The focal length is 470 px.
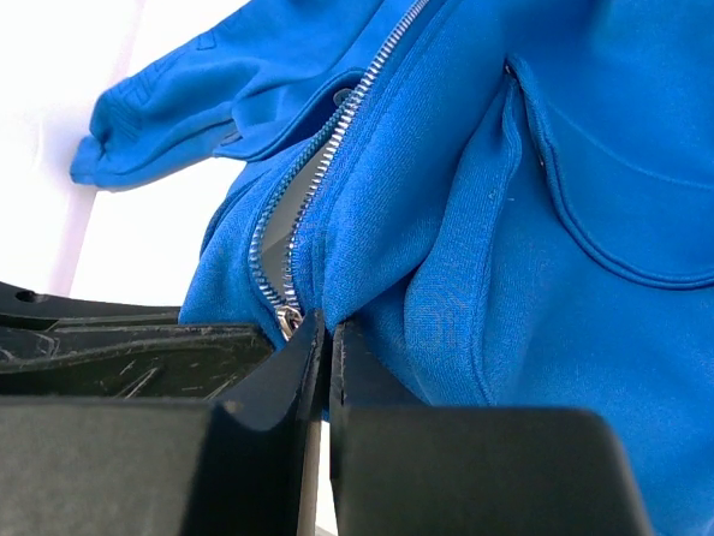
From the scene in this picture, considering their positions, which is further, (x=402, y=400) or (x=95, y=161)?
(x=95, y=161)

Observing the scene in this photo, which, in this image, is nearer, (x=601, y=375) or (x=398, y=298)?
(x=398, y=298)

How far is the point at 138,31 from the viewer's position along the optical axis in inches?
27.90

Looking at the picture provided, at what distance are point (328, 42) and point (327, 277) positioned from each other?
1.313 ft

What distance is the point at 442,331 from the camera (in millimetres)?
140

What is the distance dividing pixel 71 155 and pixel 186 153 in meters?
0.24

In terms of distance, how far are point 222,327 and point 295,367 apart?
6.5cm

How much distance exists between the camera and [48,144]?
2.141 feet

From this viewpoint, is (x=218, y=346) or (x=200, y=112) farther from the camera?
(x=200, y=112)

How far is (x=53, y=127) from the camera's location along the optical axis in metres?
0.66

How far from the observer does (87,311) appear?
15.9 centimetres

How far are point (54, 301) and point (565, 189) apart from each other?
0.686 ft

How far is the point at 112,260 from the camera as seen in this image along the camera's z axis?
623mm

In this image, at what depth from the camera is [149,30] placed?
0.69 m

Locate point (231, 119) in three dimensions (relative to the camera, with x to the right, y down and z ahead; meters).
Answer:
(-0.135, -0.160, 0.506)

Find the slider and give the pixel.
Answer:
[287,322]

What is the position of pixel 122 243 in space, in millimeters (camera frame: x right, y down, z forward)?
(-311, -33, 618)

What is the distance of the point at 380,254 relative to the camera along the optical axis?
135 millimetres
